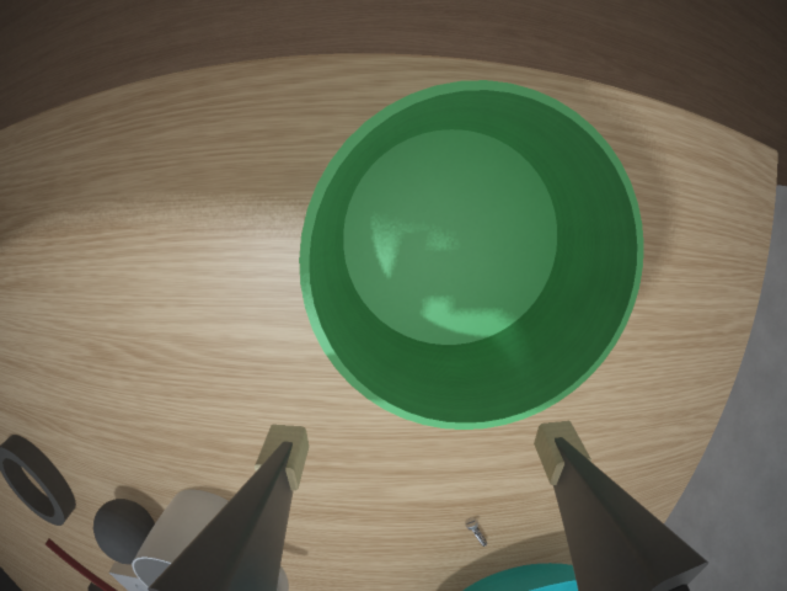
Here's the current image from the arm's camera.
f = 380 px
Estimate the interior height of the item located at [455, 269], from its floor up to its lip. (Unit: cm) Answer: 6.1
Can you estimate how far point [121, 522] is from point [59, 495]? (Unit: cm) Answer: 10.9
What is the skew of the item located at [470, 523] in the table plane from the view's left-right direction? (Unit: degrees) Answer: 64
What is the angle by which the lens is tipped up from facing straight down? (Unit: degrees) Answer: 17
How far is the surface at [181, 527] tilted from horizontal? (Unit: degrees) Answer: 87
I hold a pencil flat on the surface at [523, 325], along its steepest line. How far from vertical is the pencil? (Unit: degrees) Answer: 10
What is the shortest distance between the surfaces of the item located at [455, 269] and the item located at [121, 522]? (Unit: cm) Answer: 24.2
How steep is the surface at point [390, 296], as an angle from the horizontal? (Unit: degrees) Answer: 0
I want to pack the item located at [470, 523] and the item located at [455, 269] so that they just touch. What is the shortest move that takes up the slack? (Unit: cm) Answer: 13.9
